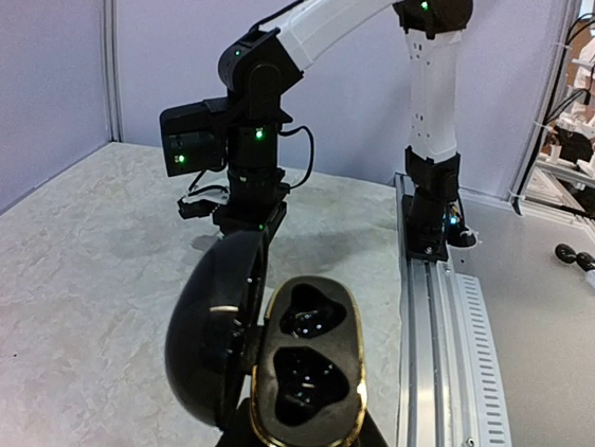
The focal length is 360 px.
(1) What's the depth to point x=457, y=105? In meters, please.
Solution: 0.682 meters
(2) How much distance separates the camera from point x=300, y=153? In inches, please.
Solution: 32.4 inches
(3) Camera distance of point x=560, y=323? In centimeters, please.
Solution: 42.7 centimeters
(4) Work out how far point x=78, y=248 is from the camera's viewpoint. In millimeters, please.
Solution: 473 millimeters
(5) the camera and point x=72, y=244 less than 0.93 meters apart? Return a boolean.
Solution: True
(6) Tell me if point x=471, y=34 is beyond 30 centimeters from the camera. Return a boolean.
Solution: True
